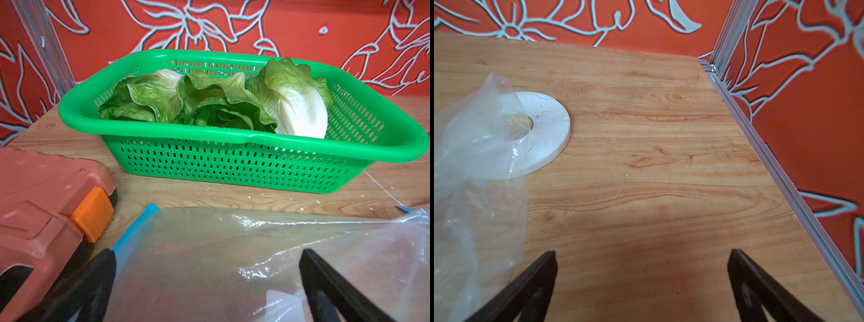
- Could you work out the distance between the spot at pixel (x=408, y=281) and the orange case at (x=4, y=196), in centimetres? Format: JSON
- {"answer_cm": 36.1}
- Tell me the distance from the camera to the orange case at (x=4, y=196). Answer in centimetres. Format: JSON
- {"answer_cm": 14.4}
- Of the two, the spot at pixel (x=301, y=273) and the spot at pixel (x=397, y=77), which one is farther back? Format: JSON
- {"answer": "spot at pixel (x=397, y=77)"}
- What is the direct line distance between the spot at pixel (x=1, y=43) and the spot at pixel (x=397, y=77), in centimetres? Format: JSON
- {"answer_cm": 90.7}
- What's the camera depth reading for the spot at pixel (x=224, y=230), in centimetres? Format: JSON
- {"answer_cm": 19.6}
